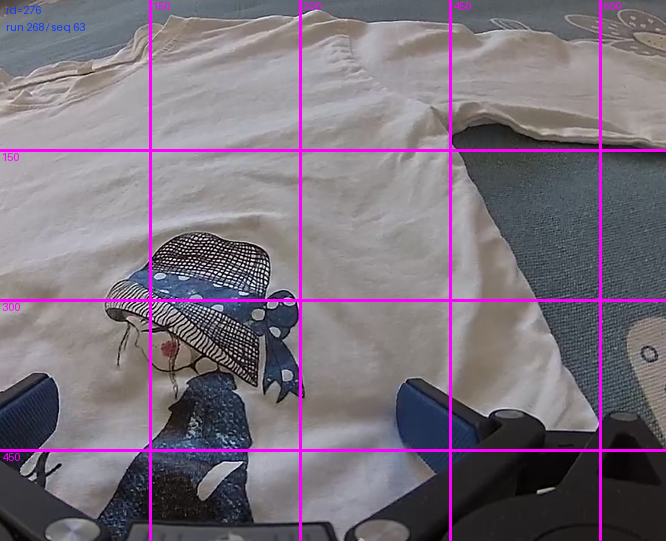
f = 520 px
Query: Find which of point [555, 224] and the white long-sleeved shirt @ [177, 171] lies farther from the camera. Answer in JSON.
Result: {"answer": "white long-sleeved shirt @ [177, 171]"}
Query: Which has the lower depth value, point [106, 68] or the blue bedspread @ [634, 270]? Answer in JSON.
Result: {"answer": "blue bedspread @ [634, 270]"}
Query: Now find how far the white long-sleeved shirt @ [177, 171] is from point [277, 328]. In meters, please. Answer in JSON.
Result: {"answer_m": 0.109}
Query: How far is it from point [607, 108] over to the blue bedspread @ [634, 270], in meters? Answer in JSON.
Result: {"answer_m": 0.127}
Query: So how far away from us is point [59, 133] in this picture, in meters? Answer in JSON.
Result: {"answer_m": 0.291}
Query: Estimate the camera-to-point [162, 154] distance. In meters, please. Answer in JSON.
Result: {"answer_m": 0.253}
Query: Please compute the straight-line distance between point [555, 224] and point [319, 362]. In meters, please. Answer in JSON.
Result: {"answer_m": 0.115}
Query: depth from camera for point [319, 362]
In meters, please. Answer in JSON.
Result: {"answer_m": 0.166}
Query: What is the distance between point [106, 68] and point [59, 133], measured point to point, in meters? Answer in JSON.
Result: {"answer_m": 0.099}
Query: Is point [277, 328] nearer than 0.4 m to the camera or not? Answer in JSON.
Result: {"answer": true}
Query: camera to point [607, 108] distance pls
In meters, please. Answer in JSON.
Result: {"answer_m": 0.264}
